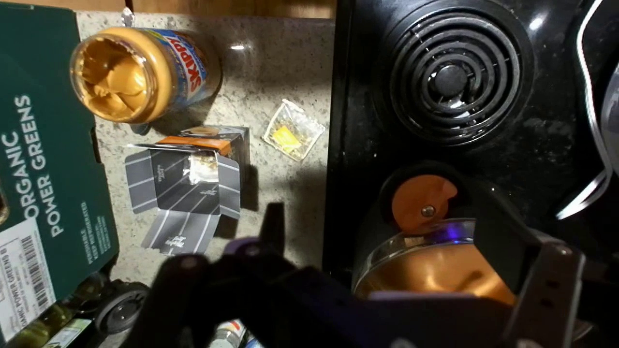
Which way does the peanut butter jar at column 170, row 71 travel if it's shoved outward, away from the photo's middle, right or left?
left
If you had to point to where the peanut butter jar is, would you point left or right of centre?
left
